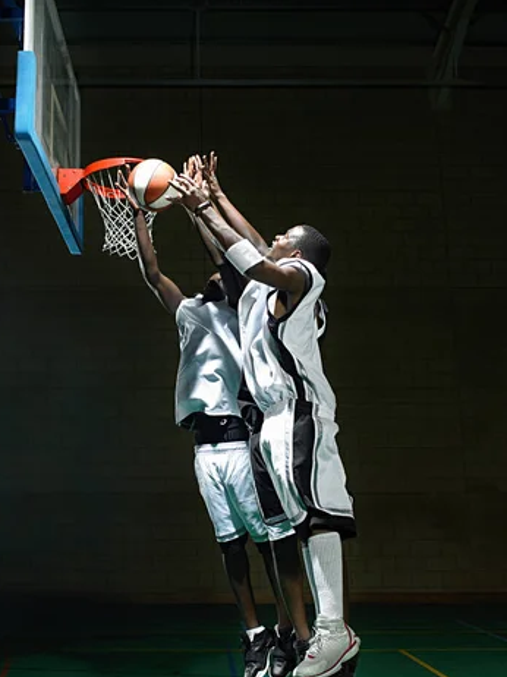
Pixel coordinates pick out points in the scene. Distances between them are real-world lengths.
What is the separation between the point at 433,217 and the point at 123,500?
5.12 metres

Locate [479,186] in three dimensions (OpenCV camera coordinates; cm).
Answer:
(287, -192, 1108)

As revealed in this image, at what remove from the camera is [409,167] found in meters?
11.1

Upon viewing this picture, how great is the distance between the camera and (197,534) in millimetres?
10120

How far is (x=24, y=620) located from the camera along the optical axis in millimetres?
8711

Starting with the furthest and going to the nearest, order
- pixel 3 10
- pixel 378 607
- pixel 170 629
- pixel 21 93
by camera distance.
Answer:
pixel 378 607, pixel 170 629, pixel 3 10, pixel 21 93

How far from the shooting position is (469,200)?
11.0 meters

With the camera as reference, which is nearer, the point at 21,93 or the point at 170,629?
the point at 21,93

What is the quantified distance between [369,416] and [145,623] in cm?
369

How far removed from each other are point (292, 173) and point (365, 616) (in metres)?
5.39

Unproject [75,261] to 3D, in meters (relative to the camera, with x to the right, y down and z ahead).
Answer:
(-2.17, -0.94, 10.65)

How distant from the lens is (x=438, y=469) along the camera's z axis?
10396mm

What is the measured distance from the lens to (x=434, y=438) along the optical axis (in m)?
10.5

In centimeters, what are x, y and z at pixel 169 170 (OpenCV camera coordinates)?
(-45, -89, 463)

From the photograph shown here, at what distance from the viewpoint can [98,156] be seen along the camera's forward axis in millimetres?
10987

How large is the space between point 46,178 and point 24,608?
6.46 meters

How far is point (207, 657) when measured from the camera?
6086 mm

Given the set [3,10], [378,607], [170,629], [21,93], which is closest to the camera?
[21,93]

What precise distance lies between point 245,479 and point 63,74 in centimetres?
326

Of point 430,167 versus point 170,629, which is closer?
point 170,629

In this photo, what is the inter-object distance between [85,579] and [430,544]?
3.96 m

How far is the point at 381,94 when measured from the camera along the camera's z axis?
36.8ft

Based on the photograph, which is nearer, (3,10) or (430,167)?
(3,10)
